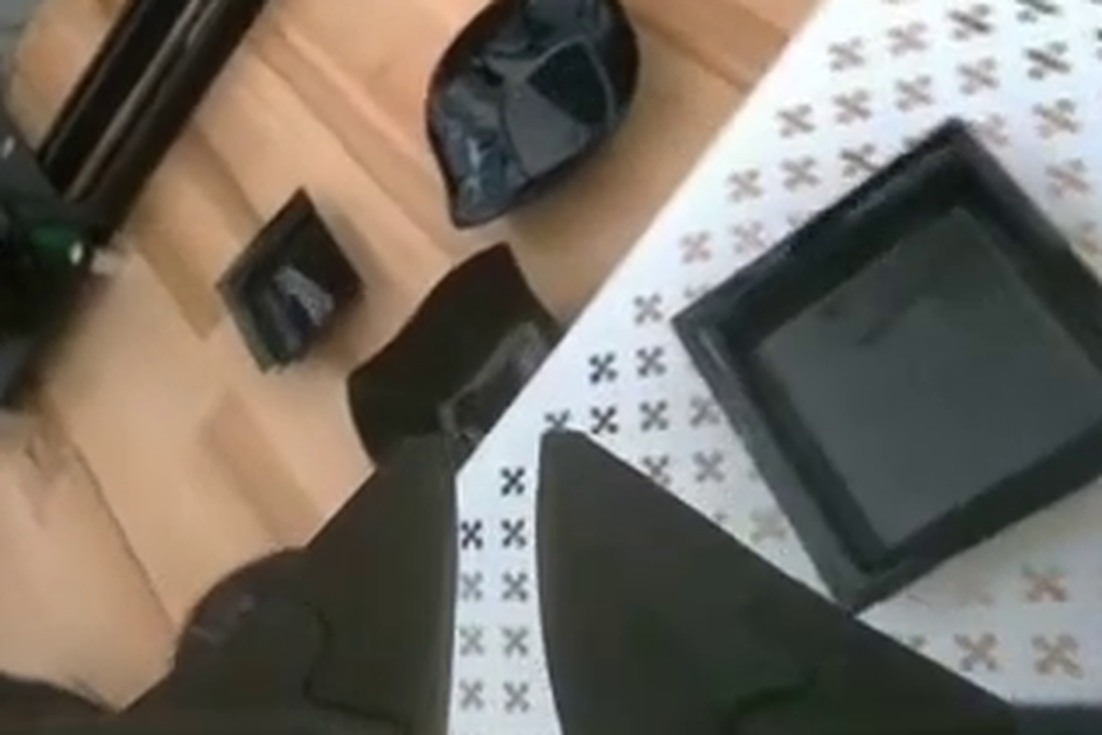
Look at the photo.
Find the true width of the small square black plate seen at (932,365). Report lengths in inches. Approximately 2.4 inches
